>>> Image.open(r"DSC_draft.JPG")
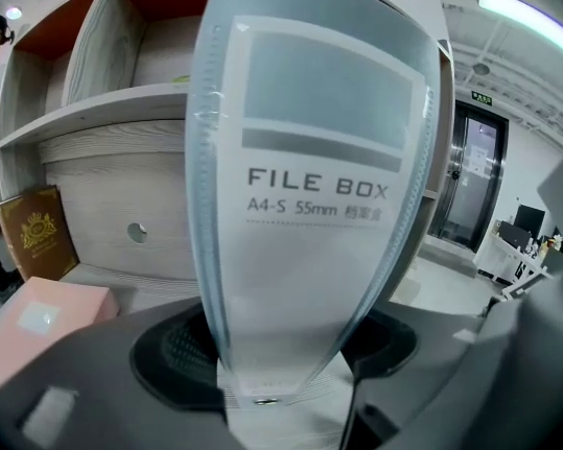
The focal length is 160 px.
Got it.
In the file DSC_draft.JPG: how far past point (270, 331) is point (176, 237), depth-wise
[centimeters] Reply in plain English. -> Behind point (270, 331), at a greater camera distance, sits point (176, 237), by 21.4 cm.
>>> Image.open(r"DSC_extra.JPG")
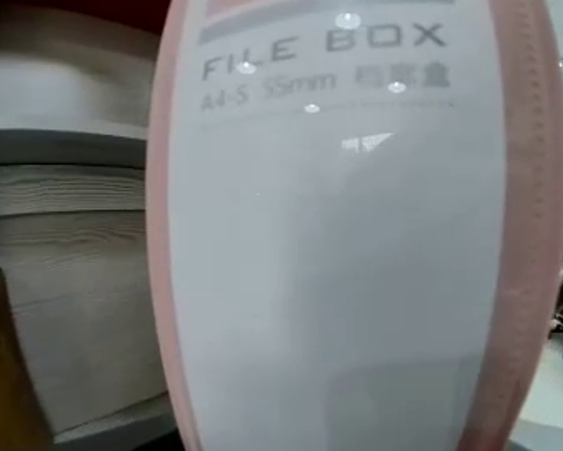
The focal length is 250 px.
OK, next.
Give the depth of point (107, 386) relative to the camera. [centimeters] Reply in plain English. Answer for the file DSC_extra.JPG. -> Point (107, 386) lies at roughly 27.6 cm from the camera.
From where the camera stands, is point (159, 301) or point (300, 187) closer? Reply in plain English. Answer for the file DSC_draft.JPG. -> Comparing point (159, 301) and point (300, 187), the smaller distance from the camera belongs to point (300, 187).
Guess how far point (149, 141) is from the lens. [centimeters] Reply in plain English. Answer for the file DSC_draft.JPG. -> The distance from the camera to point (149, 141) is 19.1 cm.
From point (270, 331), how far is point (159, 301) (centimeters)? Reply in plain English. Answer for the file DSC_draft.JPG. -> Taking depth into account, point (270, 331) and point (159, 301) are 32.1 cm apart.
